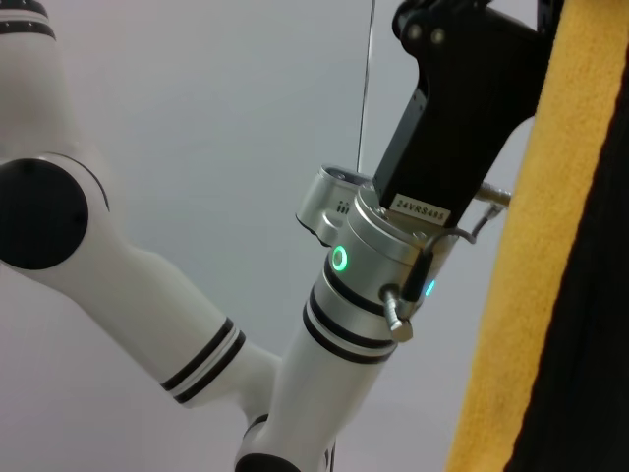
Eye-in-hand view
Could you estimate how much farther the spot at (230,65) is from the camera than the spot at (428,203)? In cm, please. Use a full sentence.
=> Seen from the camera, the spot at (230,65) lies further off than the spot at (428,203) by about 44.1 centimeters.
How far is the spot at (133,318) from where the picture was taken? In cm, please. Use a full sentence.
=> Along the camera's viewing axis, the spot at (133,318) is 37.3 centimeters out.
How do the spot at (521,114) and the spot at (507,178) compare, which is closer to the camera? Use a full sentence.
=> Comparing the spot at (521,114) with the spot at (507,178), the nearer to the camera is the spot at (521,114).
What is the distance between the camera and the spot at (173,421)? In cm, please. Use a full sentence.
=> The spot at (173,421) lies at roughly 72.1 centimeters from the camera.
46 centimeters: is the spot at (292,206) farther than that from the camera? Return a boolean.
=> true
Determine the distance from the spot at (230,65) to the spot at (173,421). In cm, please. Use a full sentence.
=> The distance separating the spot at (230,65) and the spot at (173,421) is roughly 44.2 centimeters.
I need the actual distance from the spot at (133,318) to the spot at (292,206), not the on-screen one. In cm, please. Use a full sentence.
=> The straight-line distance between the spot at (133,318) and the spot at (292,206) is 39.0 centimeters.
